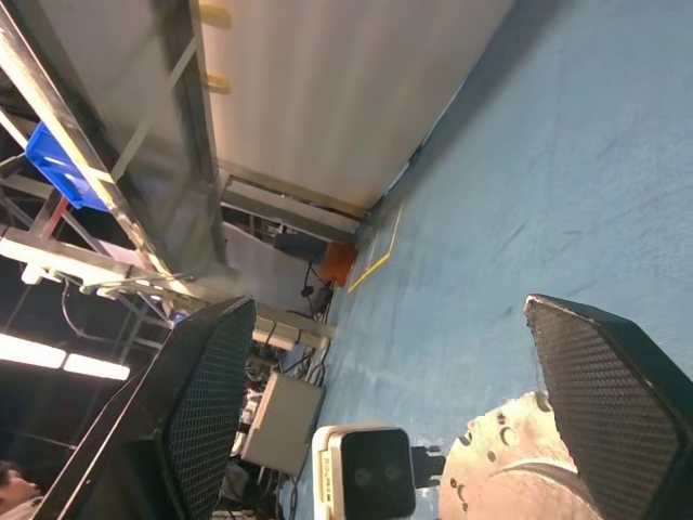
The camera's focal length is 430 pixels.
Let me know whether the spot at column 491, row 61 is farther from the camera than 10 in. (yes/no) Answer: Yes.
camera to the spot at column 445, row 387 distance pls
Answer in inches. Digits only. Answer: 14.6
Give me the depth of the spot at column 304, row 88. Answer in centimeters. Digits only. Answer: 79.0
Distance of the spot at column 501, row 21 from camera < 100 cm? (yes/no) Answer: Yes.
